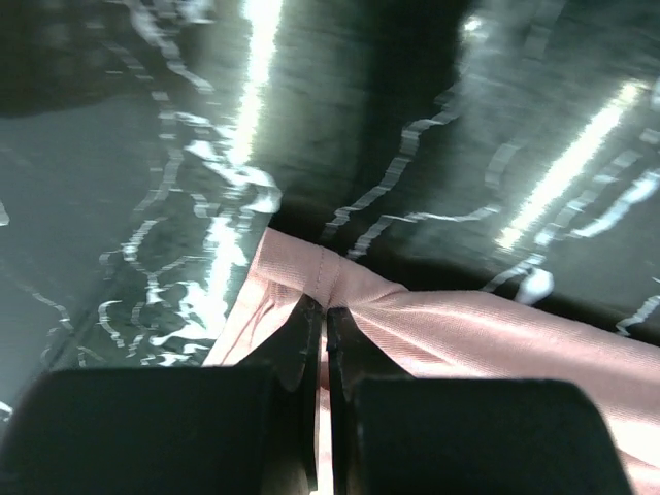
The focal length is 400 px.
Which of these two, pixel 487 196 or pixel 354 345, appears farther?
pixel 487 196

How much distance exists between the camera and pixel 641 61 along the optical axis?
0.089m

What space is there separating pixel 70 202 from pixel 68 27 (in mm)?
62

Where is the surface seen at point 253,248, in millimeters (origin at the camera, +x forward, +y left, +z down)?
(144, 28, -1)

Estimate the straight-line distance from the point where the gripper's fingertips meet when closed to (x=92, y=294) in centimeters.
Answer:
10.7

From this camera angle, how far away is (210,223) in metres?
0.138

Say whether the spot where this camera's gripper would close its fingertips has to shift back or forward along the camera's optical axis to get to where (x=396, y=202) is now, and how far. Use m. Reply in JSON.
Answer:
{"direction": "back", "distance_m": 0.026}

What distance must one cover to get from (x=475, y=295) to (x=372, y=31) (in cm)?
9.1

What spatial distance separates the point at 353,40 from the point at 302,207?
5.2cm

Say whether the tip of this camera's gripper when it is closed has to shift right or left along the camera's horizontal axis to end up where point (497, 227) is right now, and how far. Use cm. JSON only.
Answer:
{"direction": "right", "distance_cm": 5.4}

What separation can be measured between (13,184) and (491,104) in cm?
15.5

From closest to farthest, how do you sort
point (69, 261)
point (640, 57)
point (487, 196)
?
point (640, 57) < point (487, 196) < point (69, 261)

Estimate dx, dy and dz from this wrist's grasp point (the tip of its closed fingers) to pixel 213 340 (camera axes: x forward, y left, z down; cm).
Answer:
(4.0, 5.3, 2.3)

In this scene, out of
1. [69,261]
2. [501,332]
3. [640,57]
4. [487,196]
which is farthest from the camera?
[69,261]

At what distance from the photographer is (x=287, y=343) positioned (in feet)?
0.312

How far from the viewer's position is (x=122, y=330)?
193mm

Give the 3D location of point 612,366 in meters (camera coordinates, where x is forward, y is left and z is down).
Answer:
(0.144, -0.102, 0.042)

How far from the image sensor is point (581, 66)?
91 mm

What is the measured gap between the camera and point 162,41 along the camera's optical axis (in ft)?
0.325

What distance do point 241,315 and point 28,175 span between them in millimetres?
88

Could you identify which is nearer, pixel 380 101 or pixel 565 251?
pixel 380 101

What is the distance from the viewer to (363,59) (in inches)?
3.79

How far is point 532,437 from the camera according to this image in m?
0.031

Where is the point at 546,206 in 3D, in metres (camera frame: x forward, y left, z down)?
(0.118, -0.063, -0.013)

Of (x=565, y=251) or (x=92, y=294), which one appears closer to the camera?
(x=565, y=251)

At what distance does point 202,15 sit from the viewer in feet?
0.309

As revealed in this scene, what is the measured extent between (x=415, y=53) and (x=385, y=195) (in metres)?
0.041
